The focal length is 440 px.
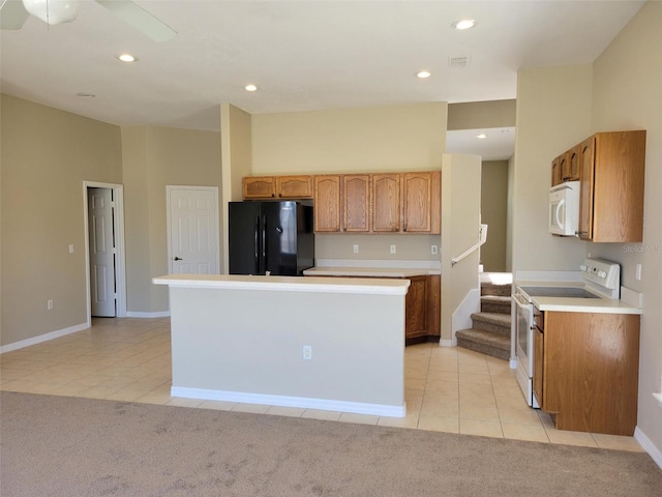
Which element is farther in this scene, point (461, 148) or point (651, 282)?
point (461, 148)

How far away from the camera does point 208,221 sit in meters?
7.16

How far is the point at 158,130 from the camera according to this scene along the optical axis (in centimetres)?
672

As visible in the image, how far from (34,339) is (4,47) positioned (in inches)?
134

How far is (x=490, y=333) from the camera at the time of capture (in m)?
5.09

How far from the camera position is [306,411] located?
3355 millimetres

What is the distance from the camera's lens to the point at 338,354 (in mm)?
3352

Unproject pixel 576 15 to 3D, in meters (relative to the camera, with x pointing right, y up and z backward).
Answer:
(1.76, 1.68, -3.18)

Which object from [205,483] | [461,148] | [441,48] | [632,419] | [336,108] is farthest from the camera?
[461,148]

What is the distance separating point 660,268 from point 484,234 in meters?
3.67

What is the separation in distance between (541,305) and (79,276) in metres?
5.77

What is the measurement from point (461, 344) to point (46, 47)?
5074 millimetres

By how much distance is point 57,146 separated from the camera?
5676 millimetres

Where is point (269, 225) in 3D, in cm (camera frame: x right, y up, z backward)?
(-73, 28, -527)

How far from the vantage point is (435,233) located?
5344 millimetres

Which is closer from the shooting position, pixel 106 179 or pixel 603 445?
pixel 603 445

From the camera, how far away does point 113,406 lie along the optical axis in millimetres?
3498

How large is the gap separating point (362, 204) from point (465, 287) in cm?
163

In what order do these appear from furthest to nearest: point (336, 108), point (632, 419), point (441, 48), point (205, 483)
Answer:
point (336, 108) > point (441, 48) > point (632, 419) > point (205, 483)

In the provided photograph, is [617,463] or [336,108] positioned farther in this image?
[336,108]

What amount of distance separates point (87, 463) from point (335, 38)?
348cm

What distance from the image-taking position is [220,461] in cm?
267

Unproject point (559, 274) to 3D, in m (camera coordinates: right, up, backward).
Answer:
(2.19, -0.25, -4.26)
